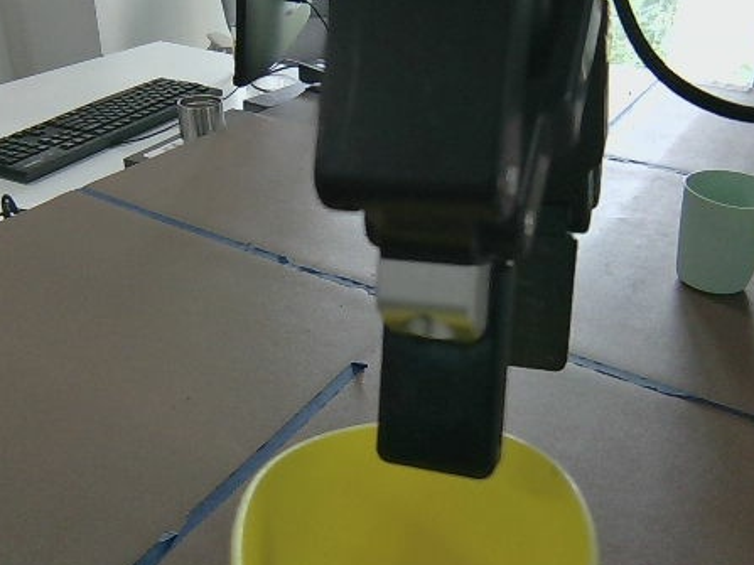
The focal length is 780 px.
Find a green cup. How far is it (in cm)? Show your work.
Location: (732, 209)
Edge pixels: (720, 292), (738, 172)
Apparent size = sqrt((738 - 720)**2 + (292 - 172)**2) = 121 px
Physical size ~ 10.0 cm
Distance = focal length * physical size / apparent size = 780 * 10.0 / 121 = 64.5 cm
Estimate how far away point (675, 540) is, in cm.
41.7
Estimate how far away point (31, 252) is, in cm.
68.8
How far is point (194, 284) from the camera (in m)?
0.65
